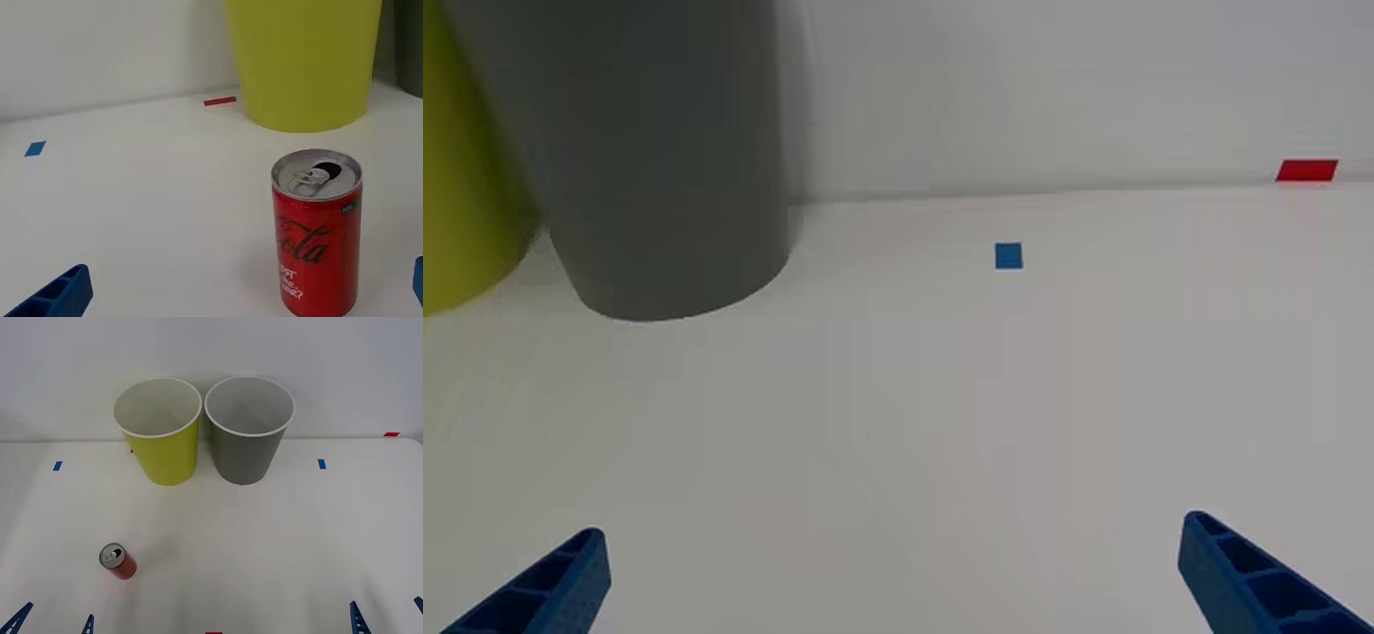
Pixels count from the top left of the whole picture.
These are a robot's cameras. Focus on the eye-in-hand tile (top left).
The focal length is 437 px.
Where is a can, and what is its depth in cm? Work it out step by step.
Position in the image: (315, 234)
Opposite edges: (276, 236), (359, 236)
Span in the image = 359 − 276 = 83 px
Physical span ≈ 5.0 cm
Distance from the camera = focal length × physical span / span in the image = 437 × 5.0 / 83 = 26.3 cm
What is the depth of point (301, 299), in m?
0.274
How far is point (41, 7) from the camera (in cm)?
56.5
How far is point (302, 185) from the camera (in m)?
0.248
